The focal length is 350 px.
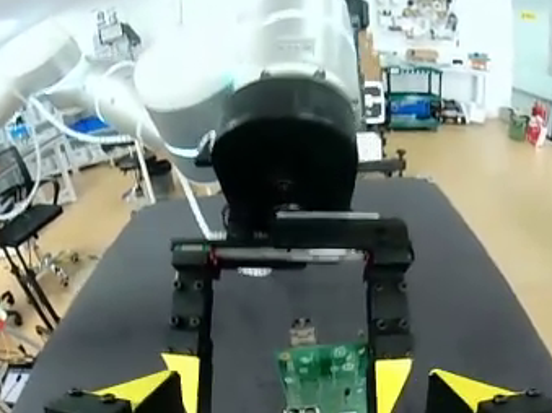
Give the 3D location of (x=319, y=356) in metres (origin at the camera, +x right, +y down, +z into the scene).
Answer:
(0.025, 0.088, 0.188)

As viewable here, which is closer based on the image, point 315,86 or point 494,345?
point 315,86

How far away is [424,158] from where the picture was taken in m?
2.766

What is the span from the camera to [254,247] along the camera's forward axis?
19.3 centimetres

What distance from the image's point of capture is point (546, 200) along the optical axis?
1.912 meters

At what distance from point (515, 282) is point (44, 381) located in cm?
174.5

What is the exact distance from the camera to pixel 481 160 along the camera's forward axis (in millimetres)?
2628

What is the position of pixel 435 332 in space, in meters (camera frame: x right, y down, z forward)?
(0.182, 0.142, 0.344)

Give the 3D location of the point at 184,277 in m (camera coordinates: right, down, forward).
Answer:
(-0.052, 0.039, 0.188)

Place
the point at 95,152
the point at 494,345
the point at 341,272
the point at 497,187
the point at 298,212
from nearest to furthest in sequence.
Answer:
1. the point at 298,212
2. the point at 494,345
3. the point at 341,272
4. the point at 497,187
5. the point at 95,152

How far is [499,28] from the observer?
3225mm

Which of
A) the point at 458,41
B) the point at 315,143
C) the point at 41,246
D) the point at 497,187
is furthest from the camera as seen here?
the point at 458,41

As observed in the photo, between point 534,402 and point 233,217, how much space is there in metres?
0.166

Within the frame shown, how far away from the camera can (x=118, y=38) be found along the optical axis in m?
3.411

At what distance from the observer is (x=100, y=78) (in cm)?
43.4

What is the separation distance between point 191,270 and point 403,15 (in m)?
4.025

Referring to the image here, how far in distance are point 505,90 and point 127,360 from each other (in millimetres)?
4853

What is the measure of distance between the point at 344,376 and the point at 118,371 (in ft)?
1.003

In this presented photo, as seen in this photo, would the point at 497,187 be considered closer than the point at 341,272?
No

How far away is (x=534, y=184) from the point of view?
214.8 centimetres

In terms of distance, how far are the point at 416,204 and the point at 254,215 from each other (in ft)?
1.692

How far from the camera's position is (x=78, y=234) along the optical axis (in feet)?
8.330

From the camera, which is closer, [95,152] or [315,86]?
[315,86]
